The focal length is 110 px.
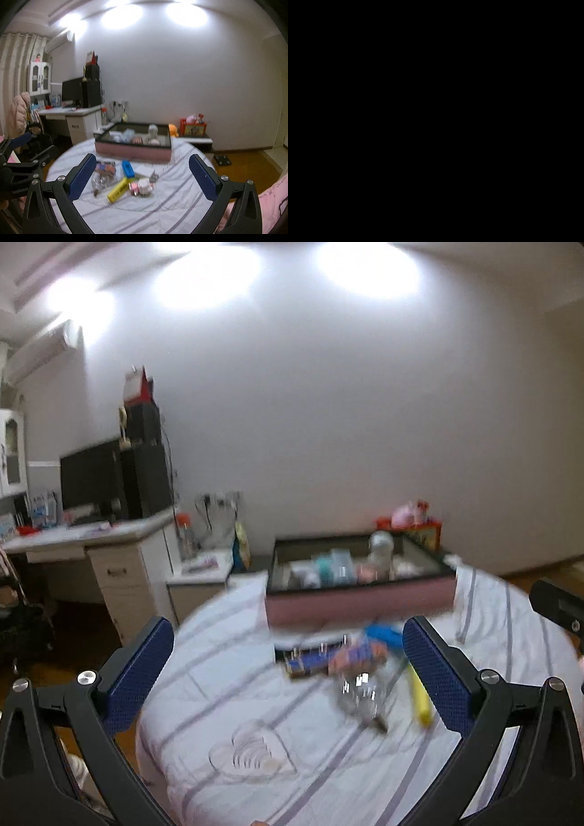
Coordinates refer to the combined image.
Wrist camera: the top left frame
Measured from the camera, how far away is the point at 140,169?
0.952 ft

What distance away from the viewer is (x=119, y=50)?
1.324 m

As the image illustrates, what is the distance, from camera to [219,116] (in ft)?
4.399

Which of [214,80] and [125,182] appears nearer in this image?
[125,182]

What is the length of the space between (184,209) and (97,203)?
187 millimetres

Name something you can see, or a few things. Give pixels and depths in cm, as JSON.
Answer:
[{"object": "blue rectangular case", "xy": [128, 168], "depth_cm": 28.1}, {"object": "pink-and-white trinket", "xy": [141, 186], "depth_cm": 22.4}, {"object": "pink-sided box", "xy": [133, 151], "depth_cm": 36.4}, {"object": "round worktop", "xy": [162, 207], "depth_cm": 18.3}, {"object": "yellow marker", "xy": [118, 190], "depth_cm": 21.4}, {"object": "monitor", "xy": [72, 92], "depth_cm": 144.6}]

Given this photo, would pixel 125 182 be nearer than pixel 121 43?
Yes

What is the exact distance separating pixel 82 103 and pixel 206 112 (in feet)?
5.534

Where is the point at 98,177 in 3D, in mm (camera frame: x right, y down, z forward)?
(-118, 146, 262)

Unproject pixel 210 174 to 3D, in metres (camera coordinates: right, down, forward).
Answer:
(0.053, 0.040, 0.067)

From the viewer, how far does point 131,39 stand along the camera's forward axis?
4.082 feet

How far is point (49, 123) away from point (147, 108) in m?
1.928

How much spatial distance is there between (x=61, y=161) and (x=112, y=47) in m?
1.627

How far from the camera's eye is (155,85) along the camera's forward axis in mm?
1394

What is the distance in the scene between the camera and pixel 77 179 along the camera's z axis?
0.215 ft

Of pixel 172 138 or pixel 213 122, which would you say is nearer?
pixel 172 138

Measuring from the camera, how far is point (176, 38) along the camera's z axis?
114.3 centimetres

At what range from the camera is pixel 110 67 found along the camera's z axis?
141.7 centimetres
